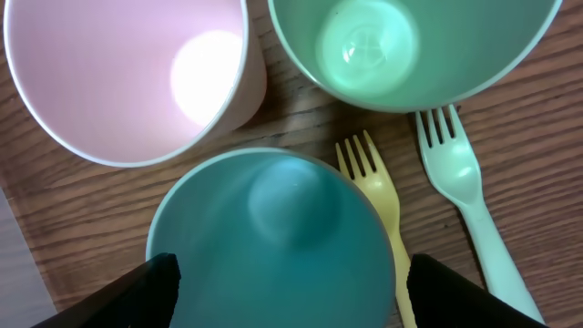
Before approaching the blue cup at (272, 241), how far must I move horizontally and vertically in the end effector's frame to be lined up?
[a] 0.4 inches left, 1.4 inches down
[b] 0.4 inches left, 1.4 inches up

[a] 0.4 inches left, 1.4 inches down

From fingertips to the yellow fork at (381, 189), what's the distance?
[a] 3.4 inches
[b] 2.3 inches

[a] 3.4 inches

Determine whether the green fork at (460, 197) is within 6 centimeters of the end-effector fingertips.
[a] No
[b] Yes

[a] No

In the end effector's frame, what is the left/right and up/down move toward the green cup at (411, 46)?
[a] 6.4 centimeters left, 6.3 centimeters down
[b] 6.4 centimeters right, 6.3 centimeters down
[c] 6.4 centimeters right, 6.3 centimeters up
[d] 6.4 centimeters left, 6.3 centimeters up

[c] 6.4 centimeters right, 6.3 centimeters up

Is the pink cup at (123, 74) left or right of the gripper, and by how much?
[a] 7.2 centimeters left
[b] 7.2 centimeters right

[a] 7.2 centimeters left

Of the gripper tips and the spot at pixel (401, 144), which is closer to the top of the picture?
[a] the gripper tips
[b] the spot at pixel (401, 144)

[b] the spot at pixel (401, 144)

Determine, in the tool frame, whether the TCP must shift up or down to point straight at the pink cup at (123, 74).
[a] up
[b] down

[a] up

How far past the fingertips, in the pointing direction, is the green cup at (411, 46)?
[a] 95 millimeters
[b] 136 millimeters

[a] 95 millimeters

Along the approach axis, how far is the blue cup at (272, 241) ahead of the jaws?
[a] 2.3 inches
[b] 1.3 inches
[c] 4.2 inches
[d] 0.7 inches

[a] 2.3 inches

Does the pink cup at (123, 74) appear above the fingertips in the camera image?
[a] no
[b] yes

[b] yes

